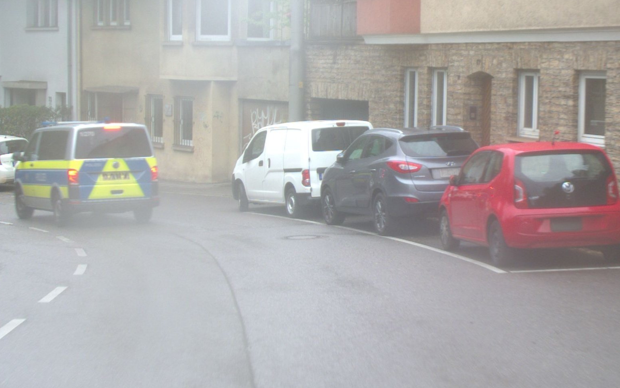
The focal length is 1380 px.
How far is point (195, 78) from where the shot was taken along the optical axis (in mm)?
37783

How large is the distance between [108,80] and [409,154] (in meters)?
22.4

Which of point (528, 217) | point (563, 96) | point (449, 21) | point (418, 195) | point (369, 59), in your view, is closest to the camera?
point (528, 217)

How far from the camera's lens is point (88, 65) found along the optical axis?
141ft

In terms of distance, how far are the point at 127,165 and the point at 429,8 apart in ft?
24.2

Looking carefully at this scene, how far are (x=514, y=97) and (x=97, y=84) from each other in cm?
2035

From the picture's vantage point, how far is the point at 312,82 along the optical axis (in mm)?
33532

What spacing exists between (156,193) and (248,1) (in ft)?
38.2

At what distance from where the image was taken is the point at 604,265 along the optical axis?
53.8ft

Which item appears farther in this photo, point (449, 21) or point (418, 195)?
point (449, 21)

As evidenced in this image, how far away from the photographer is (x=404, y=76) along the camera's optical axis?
30526 millimetres

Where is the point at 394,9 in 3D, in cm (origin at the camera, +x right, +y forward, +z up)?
(179, 2915, 387)

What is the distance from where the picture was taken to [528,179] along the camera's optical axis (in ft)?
53.8

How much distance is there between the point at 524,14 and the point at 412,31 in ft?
14.8

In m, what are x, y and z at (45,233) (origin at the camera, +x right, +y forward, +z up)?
(-4.81, 25.08, -0.72)

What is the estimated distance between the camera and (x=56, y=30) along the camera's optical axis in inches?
1762

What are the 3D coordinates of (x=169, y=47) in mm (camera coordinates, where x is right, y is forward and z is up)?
(-3983, 38906, 4099)

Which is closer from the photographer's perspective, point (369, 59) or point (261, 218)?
point (261, 218)

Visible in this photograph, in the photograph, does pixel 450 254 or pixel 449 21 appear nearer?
pixel 450 254

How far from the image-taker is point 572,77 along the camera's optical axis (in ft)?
76.6

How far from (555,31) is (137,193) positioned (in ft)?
26.7

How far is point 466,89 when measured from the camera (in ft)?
89.9

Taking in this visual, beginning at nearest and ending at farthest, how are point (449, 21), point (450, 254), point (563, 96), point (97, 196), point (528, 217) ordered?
point (528, 217) → point (450, 254) → point (563, 96) → point (97, 196) → point (449, 21)
